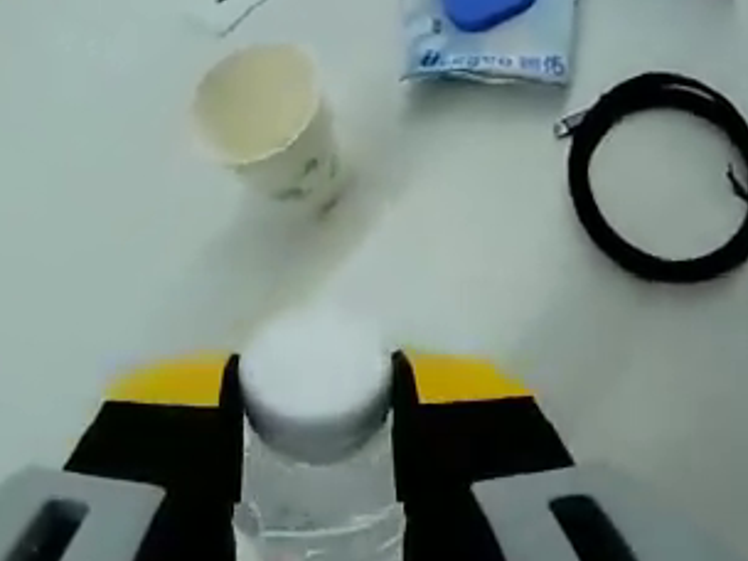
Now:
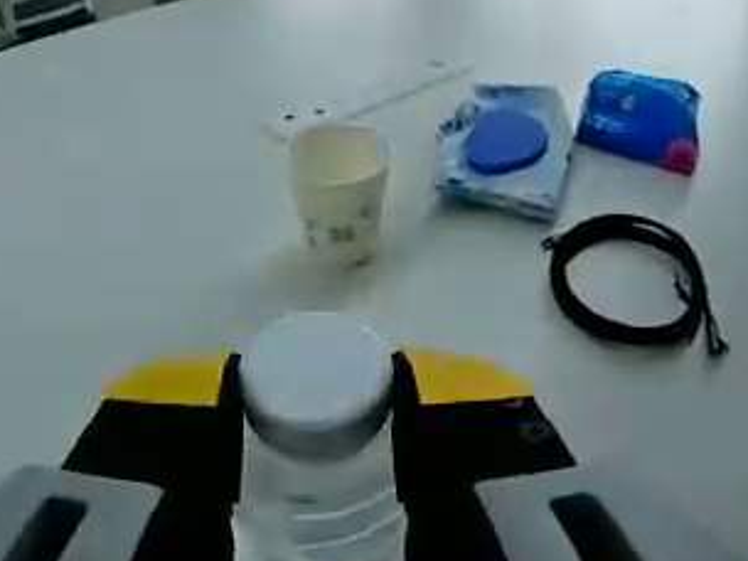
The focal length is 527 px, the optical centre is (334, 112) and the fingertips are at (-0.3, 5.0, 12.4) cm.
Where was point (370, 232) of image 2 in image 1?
[327, 176]
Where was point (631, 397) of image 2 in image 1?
[675, 347]
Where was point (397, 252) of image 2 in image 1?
[374, 174]
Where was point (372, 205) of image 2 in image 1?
[321, 149]
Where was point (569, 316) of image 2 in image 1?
[597, 242]
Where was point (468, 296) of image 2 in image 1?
[473, 225]
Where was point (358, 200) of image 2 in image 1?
[299, 157]
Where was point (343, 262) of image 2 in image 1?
[307, 210]
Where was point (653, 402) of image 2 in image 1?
[701, 351]
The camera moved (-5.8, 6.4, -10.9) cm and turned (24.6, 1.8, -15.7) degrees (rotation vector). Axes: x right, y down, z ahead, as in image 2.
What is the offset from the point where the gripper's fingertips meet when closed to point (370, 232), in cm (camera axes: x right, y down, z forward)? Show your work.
In image 1: (327, 176)
Lens distortion: small
With the camera's turn undone = (327, 176) rotated by (-24.6, -1.8, 15.7) degrees = (253, 424)
Disparity in y = 424 - 232 = 192 px
Pixels from centre = 424 - 112 = 312 px
Depth = (focal length × move down - pixels from centre × move ahead) / disparity = (527 × 6.4 - 312 × (-10.9)) / 192 = (3372.8 - (-3400.8)) / 192 = 6773.6 / 192 = 35.3 cm
Right of the camera ≈ 2.5 cm
Down from the camera ≈ 8.2 cm
From the fingertips = (right, down, depth) - fingertips = (2.5, 8.2, 35.3) - (-0.3, 5.0, 12.4) = (2.8, 3.2, 22.9) cm
If I closed now, would that point be between the fingertips? no
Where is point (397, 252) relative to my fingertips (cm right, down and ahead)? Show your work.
In image 1: (374, 174)
Lens distortion: small
With the camera's turn undone = (374, 174) rotated by (-24.6, -1.8, 15.7) degrees = (307, 437)
Disparity in y = 437 - 252 = 185 px
Pixels from centre = 437 - 112 = 325 px
Depth = (focal length × move down - pixels from centre × move ahead) / disparity = (527 × 6.4 - 325 × (-10.9)) / 185 = (3372.8 - (-3542.5)) / 185 = 6915.3 / 185 = 37.4 cm
Right of the camera ≈ 4.6 cm
Down from the camera ≈ 10.3 cm
From the fingertips = (right, down, depth) - fingertips = (4.6, 10.3, 37.4) - (-0.3, 5.0, 12.4) = (4.9, 5.3, 25.0) cm
If I closed now, would that point be between the fingertips? no
